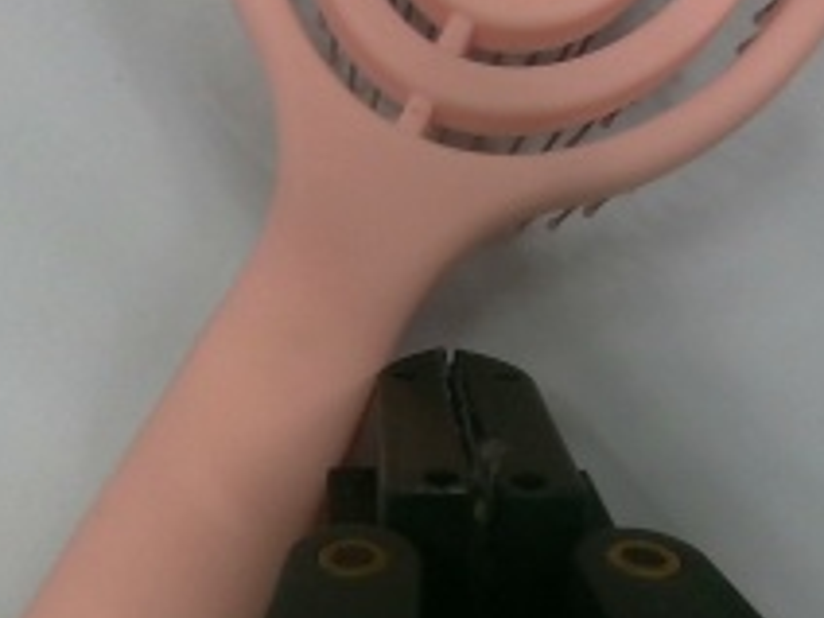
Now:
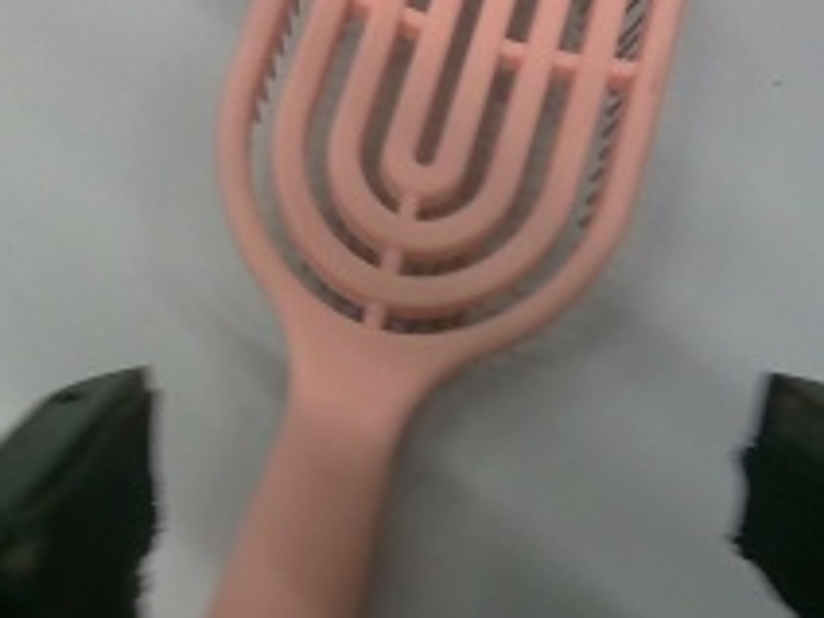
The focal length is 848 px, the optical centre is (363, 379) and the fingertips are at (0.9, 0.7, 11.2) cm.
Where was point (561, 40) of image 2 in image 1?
out of view
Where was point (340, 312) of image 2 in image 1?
[361, 99]
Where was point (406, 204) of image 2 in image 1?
out of view
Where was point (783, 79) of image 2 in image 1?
out of view
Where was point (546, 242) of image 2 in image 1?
[693, 41]
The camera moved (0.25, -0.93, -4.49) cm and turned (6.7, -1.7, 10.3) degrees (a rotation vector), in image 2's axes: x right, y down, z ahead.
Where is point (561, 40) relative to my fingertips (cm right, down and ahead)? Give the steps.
Same point in image 1: out of view, so can't triangulate
Depth: about 15.5 cm
Right of the camera = (x - centre x) * depth / focal length = (561 - 363) * 15.5 / 848 = 3.6 cm
Down from the camera = (y - centre y) * depth / focal length = (40 - 379) * 15.5 / 848 = -6.2 cm
From the fingertips = (right, down, depth) - fingertips = (3.6, -6.2, 15.5) - (0.9, 0.7, 11.2) = (2.7, -6.9, 4.3) cm
Would closing now pinch that exact spot? no
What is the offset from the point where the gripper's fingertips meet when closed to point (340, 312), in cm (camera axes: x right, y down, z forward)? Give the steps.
Same point in image 1: (361, 99)
Lens distortion: small
Without the rotation = (361, 99) rotated by (-6.7, 1.7, -10.3) degrees = (346, 207)
Disparity in y = 207 - 312 = -105 px
Pixels from centre = 207 - 379 = -172 px
Depth = (focal length * move down - pixels from centre * move ahead) / disparity = (848 * (-0.93) - (-172) * (-4.49)) / (-105) = (-788.64 - 772.28) / (-105) = -1560.92 / (-105) = 14.9 cm
Right of the camera = (x - centre x) * depth / focal length = (340 - 363) * 14.9 / 848 = -0.4 cm
Down from the camera = (y - centre y) * depth / focal length = (312 - 379) * 14.9 / 848 = -1.2 cm
From the fingertips = (right, down, depth) - fingertips = (-0.4, -1.2, 14.9) - (0.9, 0.7, 11.2) = (-1.3, -1.9, 3.7) cm
Would closing now pinch that exact spot? no
